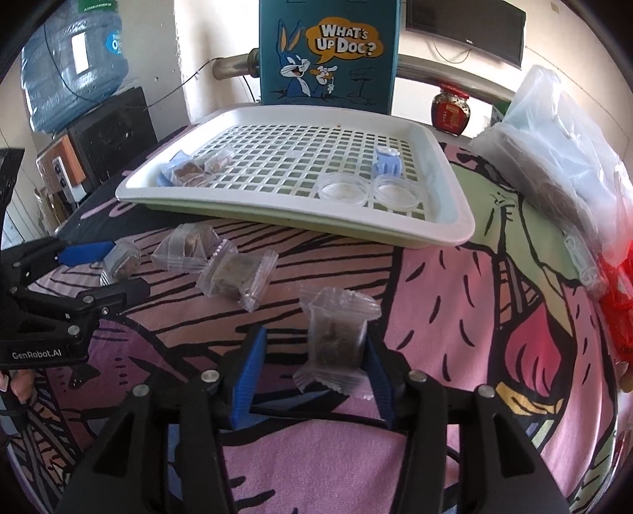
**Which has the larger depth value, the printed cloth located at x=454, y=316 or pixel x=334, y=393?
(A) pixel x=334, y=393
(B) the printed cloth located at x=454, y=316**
B

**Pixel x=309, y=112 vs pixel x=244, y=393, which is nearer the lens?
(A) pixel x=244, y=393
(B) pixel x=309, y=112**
A

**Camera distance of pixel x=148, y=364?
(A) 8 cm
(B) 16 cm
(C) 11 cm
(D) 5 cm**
C

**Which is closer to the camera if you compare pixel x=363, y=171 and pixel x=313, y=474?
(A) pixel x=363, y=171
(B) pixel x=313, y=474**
B

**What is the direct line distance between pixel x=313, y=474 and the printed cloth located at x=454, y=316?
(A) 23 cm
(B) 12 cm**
B

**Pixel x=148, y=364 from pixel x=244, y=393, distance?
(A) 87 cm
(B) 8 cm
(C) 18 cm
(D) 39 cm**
B

